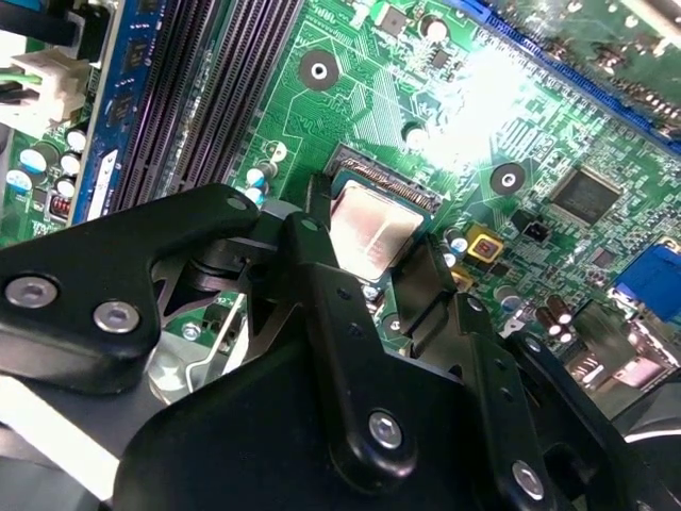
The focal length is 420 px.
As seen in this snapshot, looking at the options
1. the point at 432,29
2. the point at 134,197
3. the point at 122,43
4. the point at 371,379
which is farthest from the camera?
the point at 134,197

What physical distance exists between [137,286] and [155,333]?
0.010 m

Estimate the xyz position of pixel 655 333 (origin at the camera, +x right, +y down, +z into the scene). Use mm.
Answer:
(126, 32, 165)

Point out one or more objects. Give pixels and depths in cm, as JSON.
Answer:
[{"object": "chip", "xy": [372, 228], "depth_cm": 14.8}]

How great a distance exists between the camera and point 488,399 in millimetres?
81

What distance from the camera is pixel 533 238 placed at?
0.490ft

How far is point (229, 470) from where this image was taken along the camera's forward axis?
5.4 cm

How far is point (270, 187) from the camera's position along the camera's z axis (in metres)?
0.149

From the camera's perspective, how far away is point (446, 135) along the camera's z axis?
14.0 centimetres

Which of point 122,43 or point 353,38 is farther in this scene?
point 353,38

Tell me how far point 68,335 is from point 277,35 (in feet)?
0.331

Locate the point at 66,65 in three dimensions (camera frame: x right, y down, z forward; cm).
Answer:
(-7.5, -5.2, 11.5)

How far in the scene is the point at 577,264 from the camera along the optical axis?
0.548 ft

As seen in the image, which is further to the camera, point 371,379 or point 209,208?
point 209,208

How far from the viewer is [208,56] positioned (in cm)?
12.5

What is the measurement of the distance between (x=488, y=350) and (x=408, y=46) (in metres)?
0.091

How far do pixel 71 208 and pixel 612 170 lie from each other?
6.89 inches

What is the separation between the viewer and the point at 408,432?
0.212 feet
